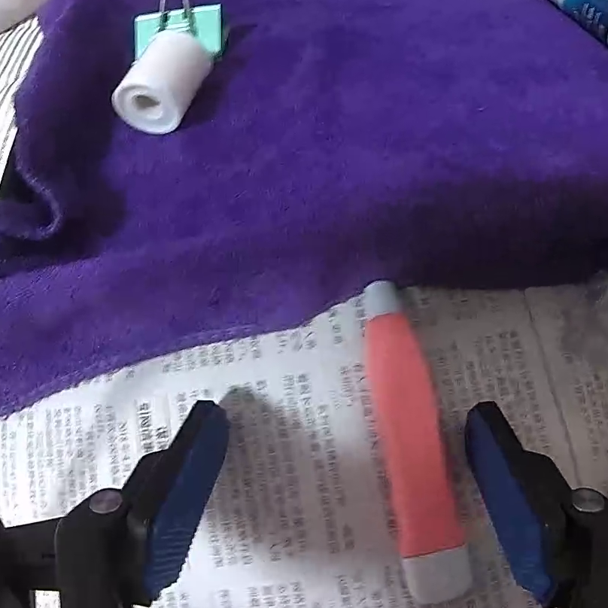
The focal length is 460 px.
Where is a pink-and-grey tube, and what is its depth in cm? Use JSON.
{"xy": [413, 445], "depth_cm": 11.0}
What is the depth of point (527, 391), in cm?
12.6
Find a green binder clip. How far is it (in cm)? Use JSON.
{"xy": [180, 21], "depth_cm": 16.9}
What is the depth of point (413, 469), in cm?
10.8
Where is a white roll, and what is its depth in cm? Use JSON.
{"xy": [161, 83], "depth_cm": 14.3}
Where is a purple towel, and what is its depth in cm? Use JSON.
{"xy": [353, 129], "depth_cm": 16.0}
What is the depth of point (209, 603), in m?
0.099
